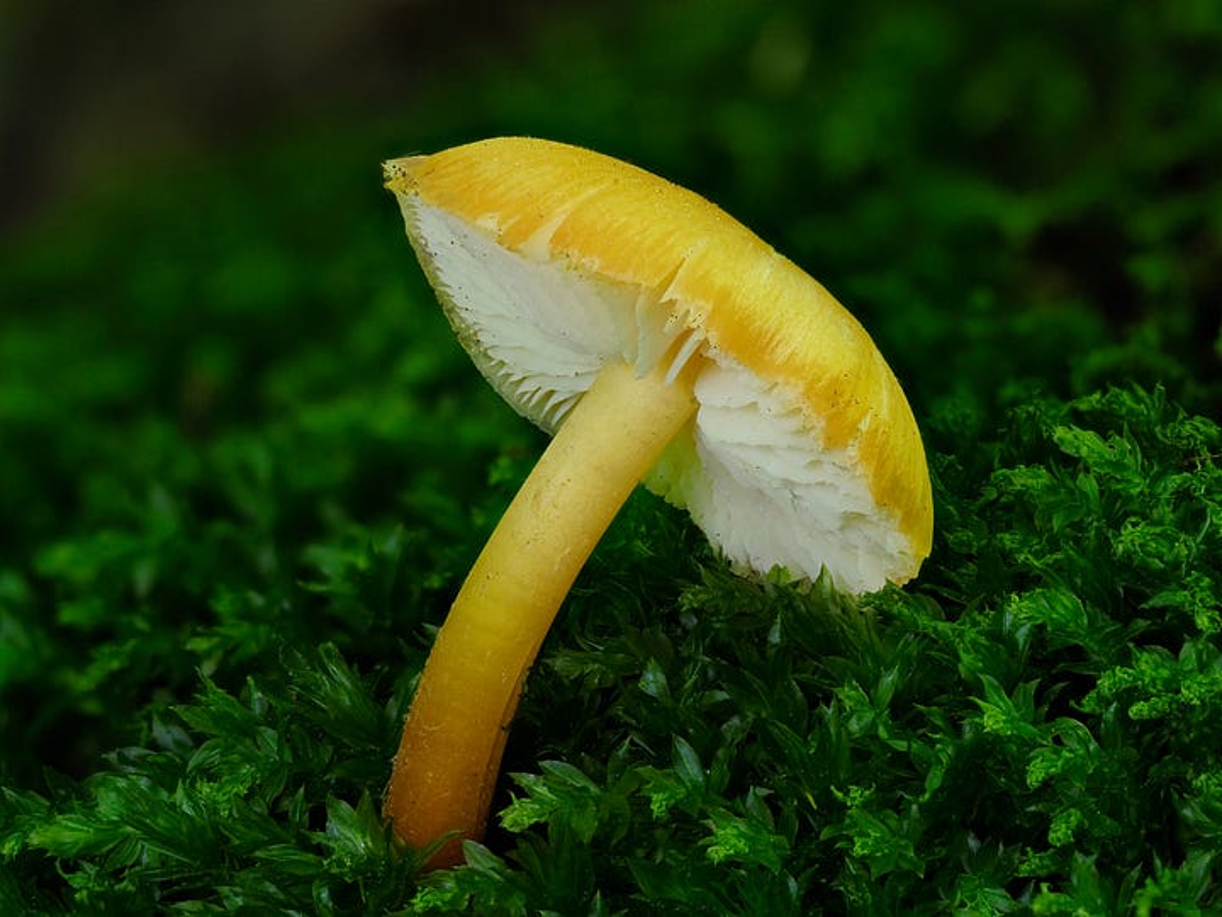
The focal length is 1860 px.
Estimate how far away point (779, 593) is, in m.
0.12
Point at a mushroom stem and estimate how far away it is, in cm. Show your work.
Position in the image: (521, 601)
Opposite edges: (403, 836), (661, 367)
Size in the image = √((661 - 403)² + (836 - 367)²) = 535 px
Actual size ≈ 3.2 cm
Depth = focal length · actual size / size in the image = 1860 · 3.2 / 535 = 11.1 cm
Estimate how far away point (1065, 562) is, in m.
0.12
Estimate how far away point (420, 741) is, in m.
0.11
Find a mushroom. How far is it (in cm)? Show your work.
Position in the image: (628, 413)
Opposite edges: (455, 861), (700, 199)
Size in the image = √((700 - 455)² + (861 - 199)²) = 706 px
Actual size ≈ 4.2 cm
Depth = focal length · actual size / size in the image = 1860 · 4.2 / 706 = 11.1 cm
